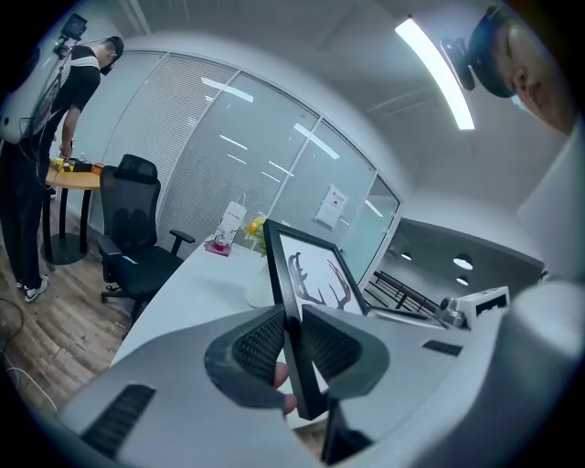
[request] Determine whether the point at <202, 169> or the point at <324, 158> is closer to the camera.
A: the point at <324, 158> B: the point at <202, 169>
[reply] B
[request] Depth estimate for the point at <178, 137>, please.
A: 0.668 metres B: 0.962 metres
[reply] B
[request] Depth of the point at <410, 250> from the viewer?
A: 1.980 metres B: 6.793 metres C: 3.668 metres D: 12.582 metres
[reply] C
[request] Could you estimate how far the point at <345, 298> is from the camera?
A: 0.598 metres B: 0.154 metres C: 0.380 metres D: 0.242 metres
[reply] B
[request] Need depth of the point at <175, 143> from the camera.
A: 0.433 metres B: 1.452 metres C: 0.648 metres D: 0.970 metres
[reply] D
